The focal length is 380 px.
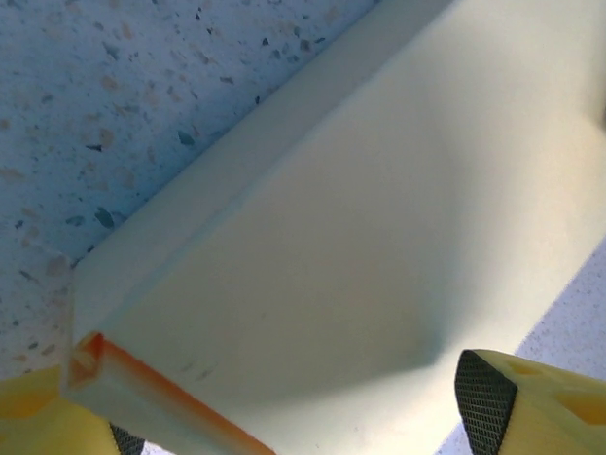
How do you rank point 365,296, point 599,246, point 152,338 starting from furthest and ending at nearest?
point 599,246
point 365,296
point 152,338

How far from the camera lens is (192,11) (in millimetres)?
85

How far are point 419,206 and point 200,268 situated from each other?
5.0cm

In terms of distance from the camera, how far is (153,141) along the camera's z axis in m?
0.088

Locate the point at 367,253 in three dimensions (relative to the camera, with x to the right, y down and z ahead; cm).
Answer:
(1.4, 0.6, 8.1)

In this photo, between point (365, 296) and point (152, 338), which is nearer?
point (152, 338)

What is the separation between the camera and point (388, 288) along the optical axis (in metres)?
0.086

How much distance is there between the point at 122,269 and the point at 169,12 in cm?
5.7

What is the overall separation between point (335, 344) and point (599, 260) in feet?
0.774

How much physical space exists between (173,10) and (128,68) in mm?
17

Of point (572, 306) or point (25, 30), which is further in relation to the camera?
point (572, 306)

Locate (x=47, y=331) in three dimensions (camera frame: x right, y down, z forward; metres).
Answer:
(-0.060, 0.024, 0.087)

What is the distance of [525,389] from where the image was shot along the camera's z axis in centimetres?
6.8

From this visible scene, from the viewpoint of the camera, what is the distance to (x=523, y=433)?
0.066 m

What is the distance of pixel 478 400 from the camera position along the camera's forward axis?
0.271ft

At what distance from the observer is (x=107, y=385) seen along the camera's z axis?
5.9 centimetres

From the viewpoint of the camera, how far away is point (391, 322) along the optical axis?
0.089m

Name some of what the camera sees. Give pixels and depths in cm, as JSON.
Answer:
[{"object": "table", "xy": [107, 102], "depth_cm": 8.2}, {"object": "box", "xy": [350, 219], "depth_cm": 7.7}]
